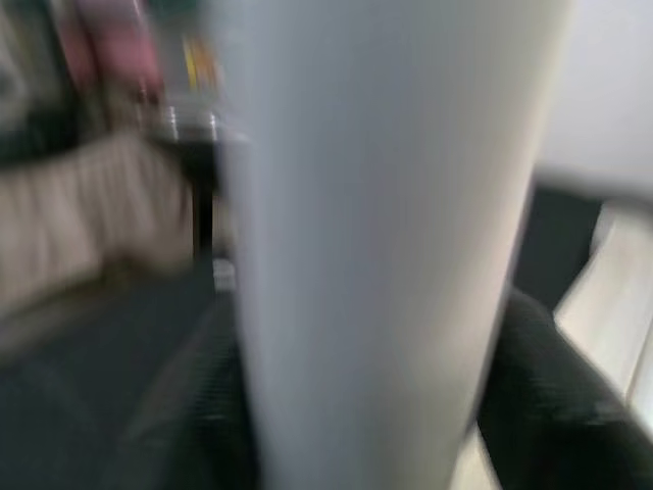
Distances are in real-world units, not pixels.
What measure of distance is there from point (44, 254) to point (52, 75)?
12.33 inches

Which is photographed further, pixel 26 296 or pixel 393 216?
pixel 26 296

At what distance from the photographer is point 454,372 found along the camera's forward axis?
0.06m

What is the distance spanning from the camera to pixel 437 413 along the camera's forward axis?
0.06 meters

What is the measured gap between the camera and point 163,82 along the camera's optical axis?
2.303 feet

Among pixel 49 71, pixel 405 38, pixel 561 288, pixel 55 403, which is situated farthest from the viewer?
pixel 49 71

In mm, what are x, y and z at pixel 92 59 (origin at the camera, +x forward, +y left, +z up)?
(785, 455, 354)

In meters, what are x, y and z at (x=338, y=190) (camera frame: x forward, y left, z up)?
(0.053, -0.001, 0.007)

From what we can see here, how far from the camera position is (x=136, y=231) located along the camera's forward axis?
2.719 feet

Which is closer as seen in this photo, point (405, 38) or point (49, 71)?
point (405, 38)

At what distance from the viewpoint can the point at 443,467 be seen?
67mm

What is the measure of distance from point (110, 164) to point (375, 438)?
0.83 m

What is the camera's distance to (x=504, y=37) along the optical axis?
1.81 inches

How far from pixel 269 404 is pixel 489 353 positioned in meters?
0.04

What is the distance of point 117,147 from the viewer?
769 mm

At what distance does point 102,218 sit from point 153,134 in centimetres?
23.2

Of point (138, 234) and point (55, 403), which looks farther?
point (138, 234)

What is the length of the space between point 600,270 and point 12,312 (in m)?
0.96

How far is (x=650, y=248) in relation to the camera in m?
0.38

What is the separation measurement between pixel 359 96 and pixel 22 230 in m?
0.82

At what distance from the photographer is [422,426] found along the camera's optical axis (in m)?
0.06

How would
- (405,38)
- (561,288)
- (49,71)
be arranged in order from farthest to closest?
(49,71)
(561,288)
(405,38)

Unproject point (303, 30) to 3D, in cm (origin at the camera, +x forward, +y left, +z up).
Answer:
(4.6, 0.3, 2.4)
